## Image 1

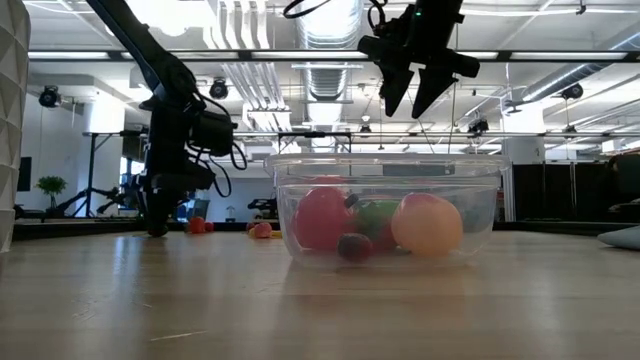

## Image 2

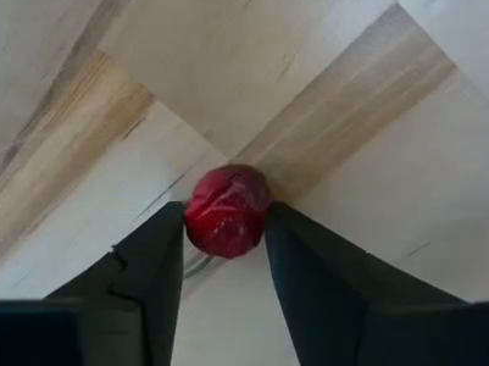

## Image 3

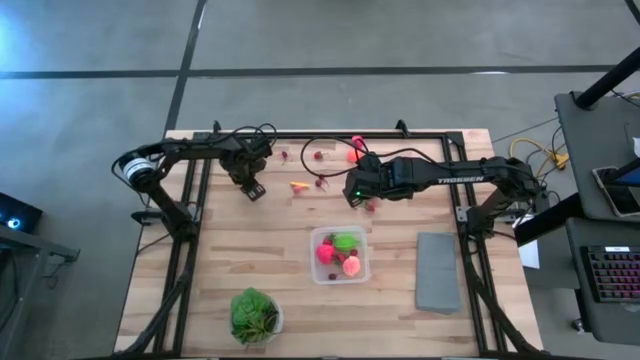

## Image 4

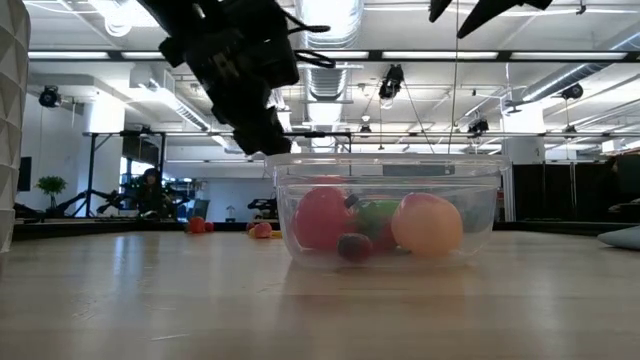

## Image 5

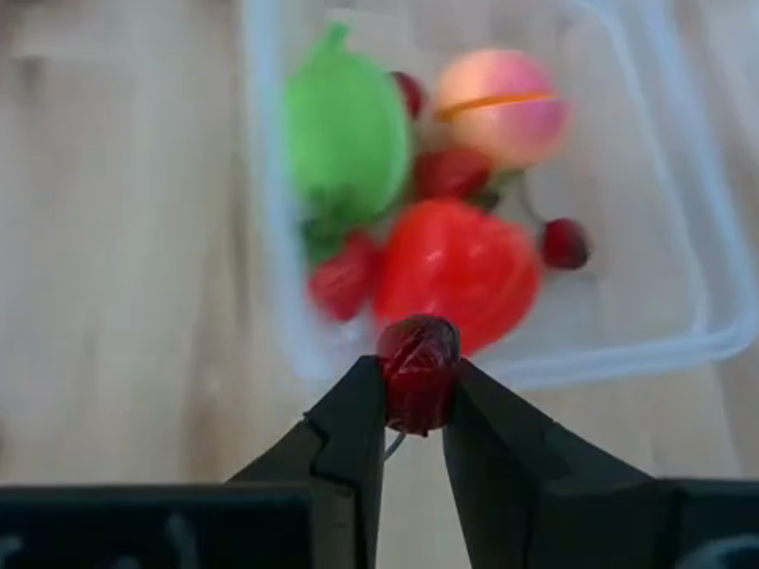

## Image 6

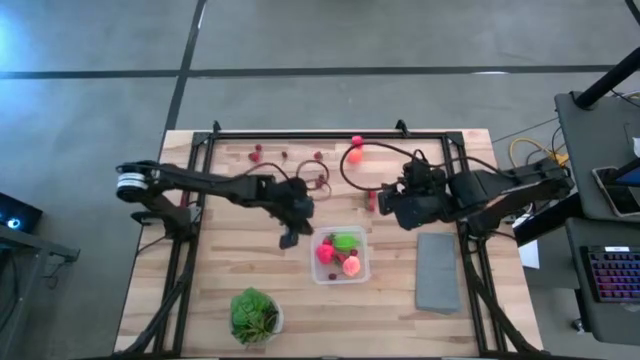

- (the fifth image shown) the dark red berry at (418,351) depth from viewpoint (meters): 0.095
